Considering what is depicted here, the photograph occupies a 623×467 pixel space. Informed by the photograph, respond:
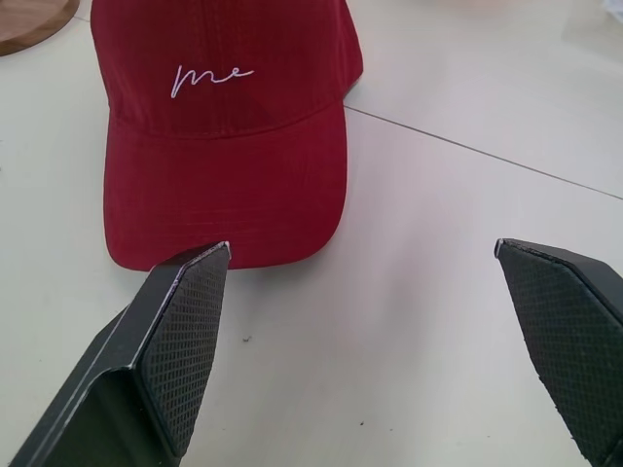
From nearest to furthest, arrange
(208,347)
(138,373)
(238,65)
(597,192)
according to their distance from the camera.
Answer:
(138,373), (208,347), (238,65), (597,192)

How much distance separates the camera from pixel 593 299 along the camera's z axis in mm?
66

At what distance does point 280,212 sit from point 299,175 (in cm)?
2.3

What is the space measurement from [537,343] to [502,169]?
0.192 meters

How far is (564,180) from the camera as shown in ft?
0.806

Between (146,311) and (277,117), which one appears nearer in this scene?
(146,311)

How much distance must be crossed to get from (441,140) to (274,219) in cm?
13.9

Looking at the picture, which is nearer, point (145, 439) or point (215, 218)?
point (145, 439)

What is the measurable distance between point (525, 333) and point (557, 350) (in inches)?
0.50

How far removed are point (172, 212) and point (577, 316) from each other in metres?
0.168

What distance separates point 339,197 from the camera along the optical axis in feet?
0.667

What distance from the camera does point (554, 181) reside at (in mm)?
244

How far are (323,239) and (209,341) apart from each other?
11.2 cm

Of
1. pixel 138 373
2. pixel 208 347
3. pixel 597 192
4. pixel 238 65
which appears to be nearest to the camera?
pixel 138 373

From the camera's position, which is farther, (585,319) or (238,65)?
(238,65)

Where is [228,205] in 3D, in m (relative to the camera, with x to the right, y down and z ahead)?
(-0.038, -0.013, 0.187)

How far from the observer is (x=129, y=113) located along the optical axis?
0.198 meters

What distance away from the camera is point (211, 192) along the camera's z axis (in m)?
0.189

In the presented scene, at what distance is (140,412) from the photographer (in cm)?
6.1

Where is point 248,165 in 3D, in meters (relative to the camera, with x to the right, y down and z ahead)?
(-0.029, -0.034, 0.192)

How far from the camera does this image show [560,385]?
0.076 metres

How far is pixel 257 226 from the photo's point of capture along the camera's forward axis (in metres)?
0.184

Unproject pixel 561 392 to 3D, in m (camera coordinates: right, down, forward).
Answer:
(0.051, 0.032, 0.075)
